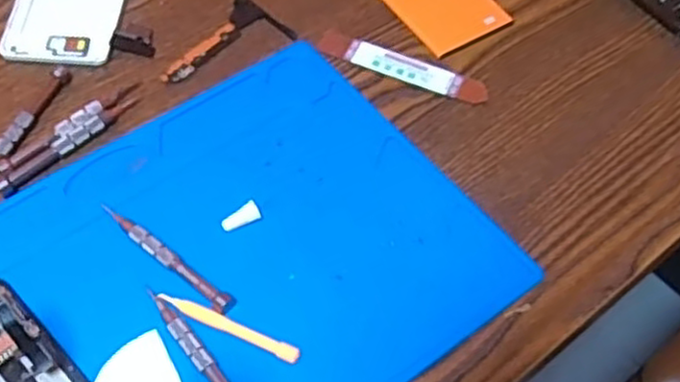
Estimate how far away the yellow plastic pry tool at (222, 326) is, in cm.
38.7
